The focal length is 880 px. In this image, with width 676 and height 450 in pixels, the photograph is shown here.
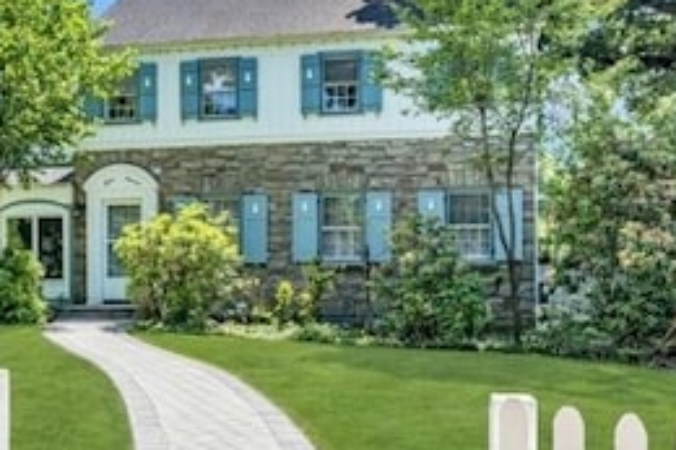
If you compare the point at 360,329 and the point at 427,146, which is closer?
the point at 360,329

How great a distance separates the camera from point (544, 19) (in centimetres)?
1394

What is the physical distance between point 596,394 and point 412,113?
9.69 m

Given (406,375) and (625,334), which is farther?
(625,334)

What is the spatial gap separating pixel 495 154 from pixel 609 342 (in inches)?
207

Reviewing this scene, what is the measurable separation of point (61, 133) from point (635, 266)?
400 inches

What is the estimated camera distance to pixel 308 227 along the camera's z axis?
17933 mm

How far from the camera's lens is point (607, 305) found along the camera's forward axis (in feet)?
41.5

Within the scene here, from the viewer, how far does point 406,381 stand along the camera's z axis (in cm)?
915

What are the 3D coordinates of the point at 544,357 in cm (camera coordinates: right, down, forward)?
(267, 177, 1198)

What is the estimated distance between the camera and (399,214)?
1767 cm

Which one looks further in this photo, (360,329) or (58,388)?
(360,329)

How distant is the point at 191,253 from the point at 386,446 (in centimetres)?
862

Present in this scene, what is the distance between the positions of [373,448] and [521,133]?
1018cm

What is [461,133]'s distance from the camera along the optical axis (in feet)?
47.9

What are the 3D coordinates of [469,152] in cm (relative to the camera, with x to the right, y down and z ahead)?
(246, -137, 1761)

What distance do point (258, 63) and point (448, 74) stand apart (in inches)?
224

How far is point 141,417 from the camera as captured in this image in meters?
6.99

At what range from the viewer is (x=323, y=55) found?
18.2m

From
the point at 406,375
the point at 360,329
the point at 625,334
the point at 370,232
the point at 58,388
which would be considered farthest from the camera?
the point at 370,232

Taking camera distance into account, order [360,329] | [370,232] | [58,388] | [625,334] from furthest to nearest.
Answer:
[370,232] → [360,329] → [625,334] → [58,388]

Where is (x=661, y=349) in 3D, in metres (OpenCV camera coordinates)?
(4.12, 1.64, 11.94)

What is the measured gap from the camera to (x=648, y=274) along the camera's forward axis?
12.2 metres
